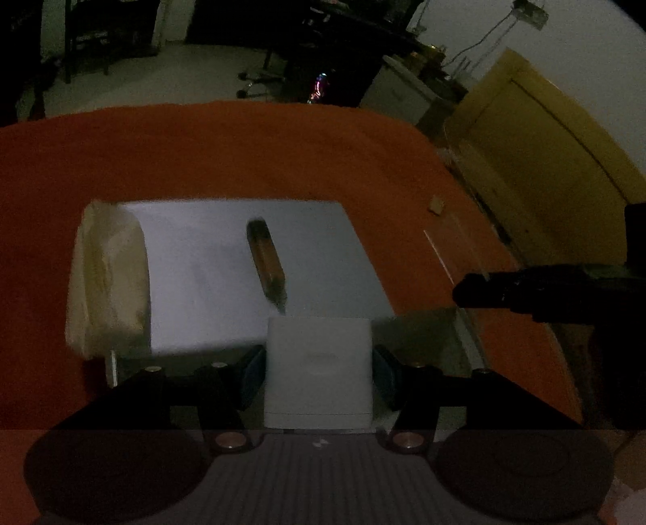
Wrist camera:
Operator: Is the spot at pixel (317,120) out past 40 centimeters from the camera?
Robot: Yes.
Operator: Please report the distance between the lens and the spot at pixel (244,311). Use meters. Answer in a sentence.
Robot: Looking through the camera, the spot at pixel (244,311) is about 0.358 meters away.
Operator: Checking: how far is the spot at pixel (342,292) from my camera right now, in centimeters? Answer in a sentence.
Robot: Along the camera's viewing axis, the spot at pixel (342,292) is 42.4 centimeters out.
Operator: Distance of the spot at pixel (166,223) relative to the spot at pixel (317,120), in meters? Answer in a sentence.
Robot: In the real scene, the spot at pixel (317,120) and the spot at pixel (166,223) are separated by 0.556 meters, point to point.
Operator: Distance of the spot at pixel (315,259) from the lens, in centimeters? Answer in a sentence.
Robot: Relative to the camera, the spot at pixel (315,259) sits at a depth of 43.6 centimeters.
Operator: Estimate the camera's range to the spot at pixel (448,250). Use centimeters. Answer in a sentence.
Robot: Relative to the camera, the spot at pixel (448,250) sits at a depth of 63.1 centimeters.
